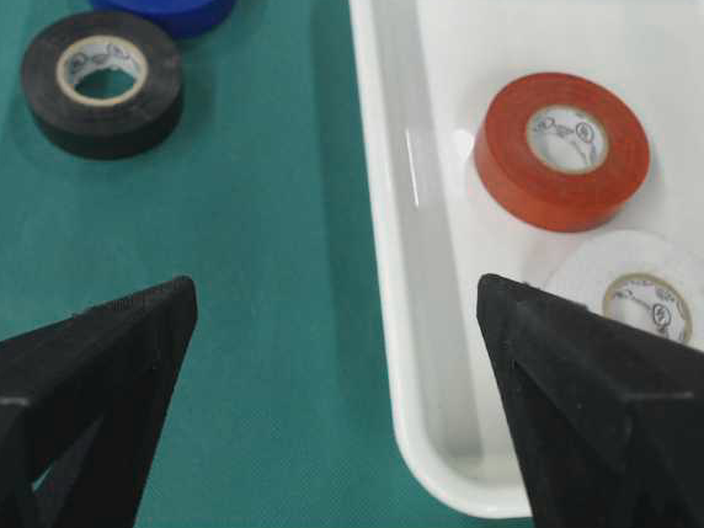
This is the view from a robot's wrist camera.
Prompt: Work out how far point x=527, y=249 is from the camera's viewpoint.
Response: 13.3 inches

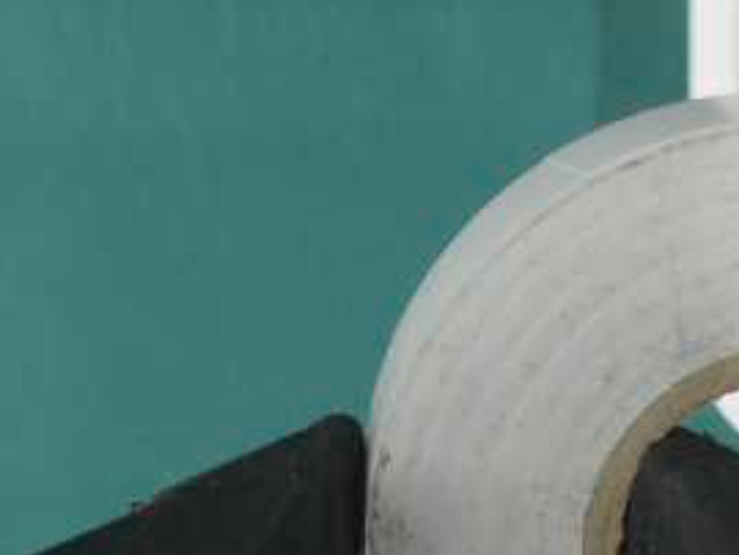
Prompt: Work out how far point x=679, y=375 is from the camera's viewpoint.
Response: 5.6 inches

